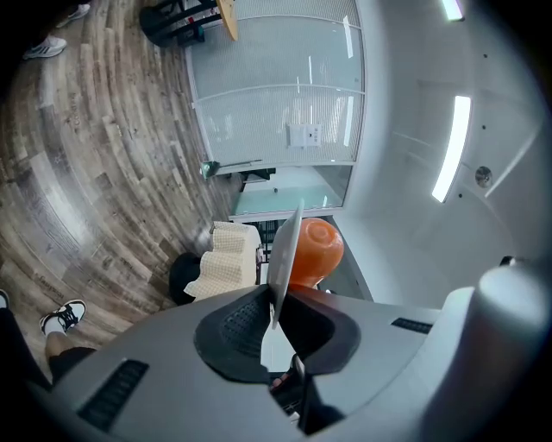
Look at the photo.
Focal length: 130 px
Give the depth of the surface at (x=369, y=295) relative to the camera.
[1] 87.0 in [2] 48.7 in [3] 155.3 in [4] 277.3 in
2

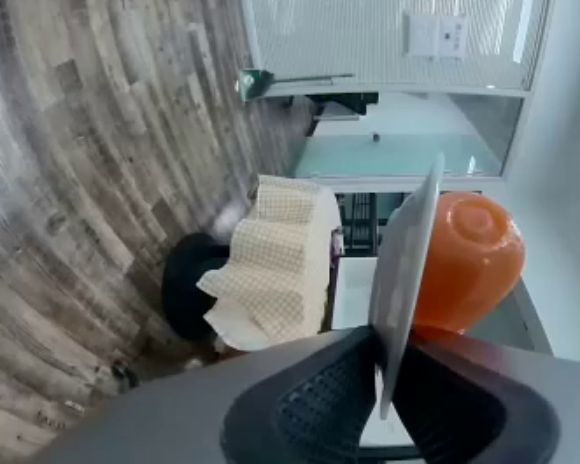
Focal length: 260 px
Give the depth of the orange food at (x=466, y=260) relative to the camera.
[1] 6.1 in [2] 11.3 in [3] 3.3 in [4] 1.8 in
3

